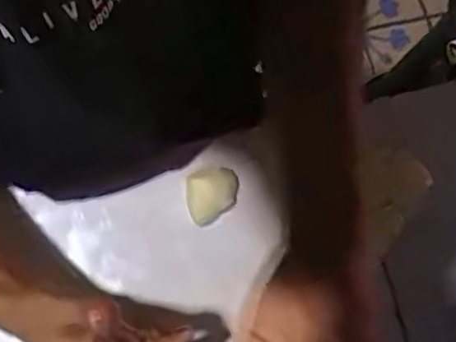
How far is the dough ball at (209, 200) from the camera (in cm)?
55.3
